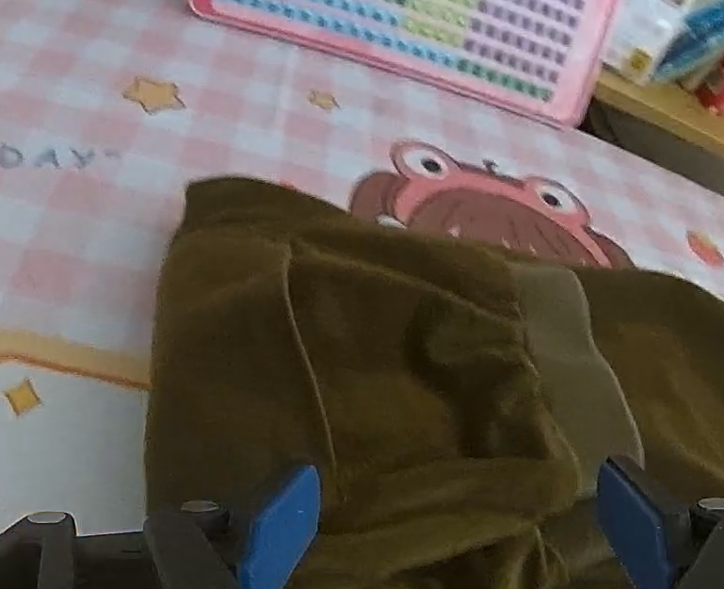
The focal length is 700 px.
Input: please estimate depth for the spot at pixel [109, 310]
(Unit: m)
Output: 0.265 metres
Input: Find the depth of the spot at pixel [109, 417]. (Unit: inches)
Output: 9.2 inches
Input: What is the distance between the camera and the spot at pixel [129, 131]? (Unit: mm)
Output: 345 millimetres
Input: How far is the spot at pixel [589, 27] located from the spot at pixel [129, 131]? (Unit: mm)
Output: 361 millimetres
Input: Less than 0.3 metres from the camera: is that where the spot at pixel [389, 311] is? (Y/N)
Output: Y
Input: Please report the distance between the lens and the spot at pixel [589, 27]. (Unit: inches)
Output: 19.9 inches
